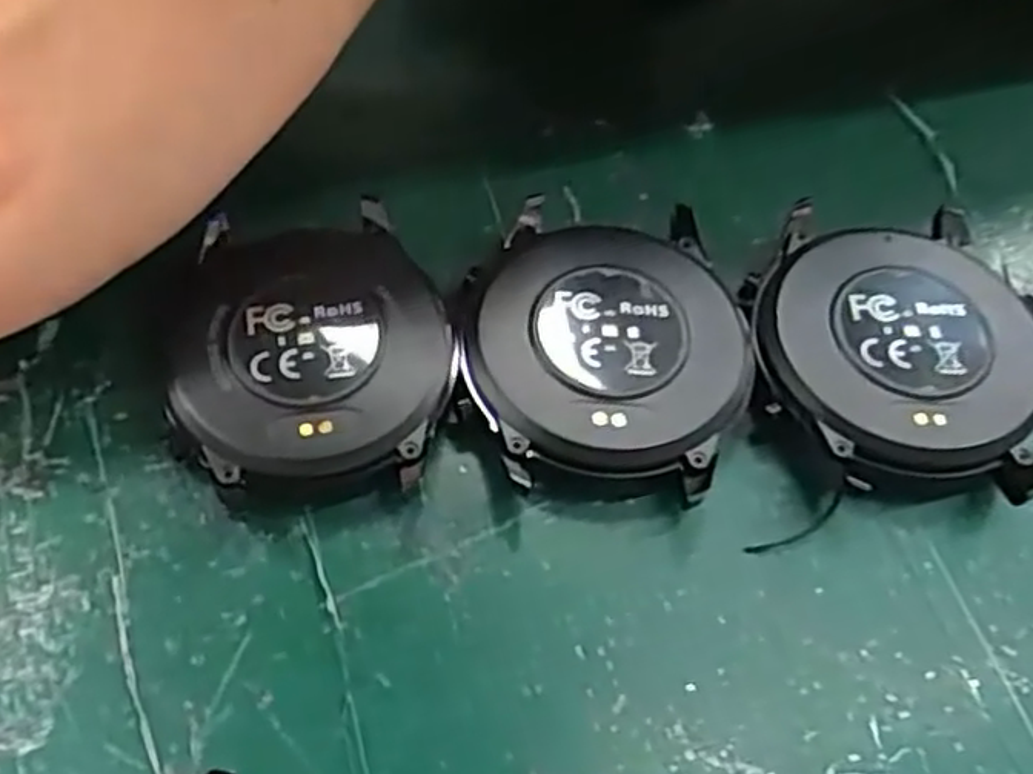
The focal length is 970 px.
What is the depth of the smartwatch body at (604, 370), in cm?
15.3
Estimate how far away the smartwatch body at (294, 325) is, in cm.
15.2
